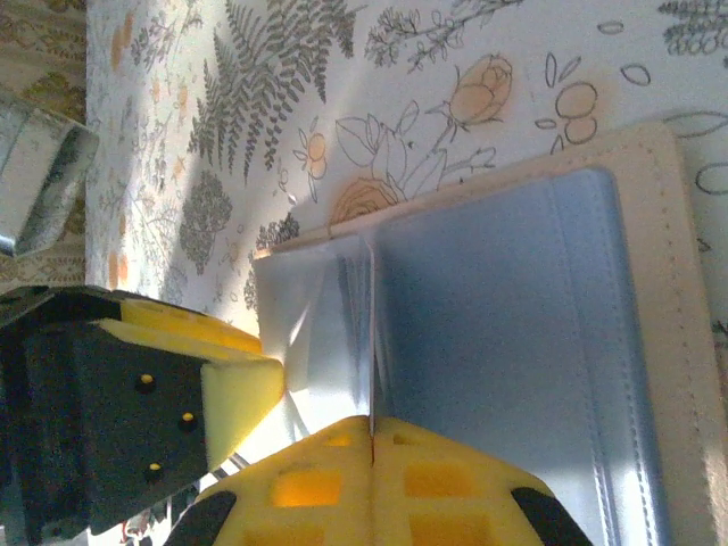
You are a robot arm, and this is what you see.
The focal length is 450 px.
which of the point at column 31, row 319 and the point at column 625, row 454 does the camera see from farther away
The point at column 31, row 319, by depth.
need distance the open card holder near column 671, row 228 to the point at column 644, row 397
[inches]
I'd say 1.2 in.
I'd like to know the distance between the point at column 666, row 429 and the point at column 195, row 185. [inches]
Approximately 10.0 in.
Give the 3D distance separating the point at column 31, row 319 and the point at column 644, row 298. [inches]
They're about 6.4 in apart.
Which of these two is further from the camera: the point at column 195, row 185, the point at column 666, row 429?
That's the point at column 195, row 185.
